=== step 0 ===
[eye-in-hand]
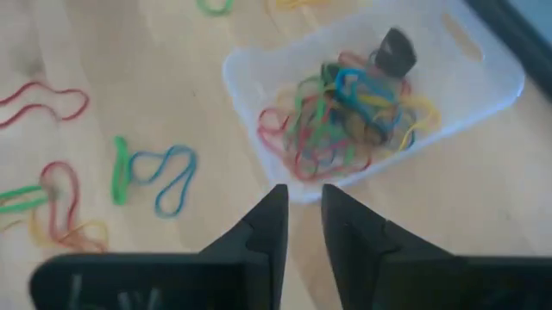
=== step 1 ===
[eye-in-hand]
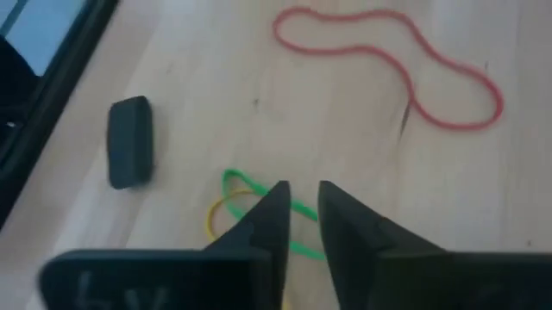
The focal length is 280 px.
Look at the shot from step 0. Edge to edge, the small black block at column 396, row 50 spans 0.040 m.
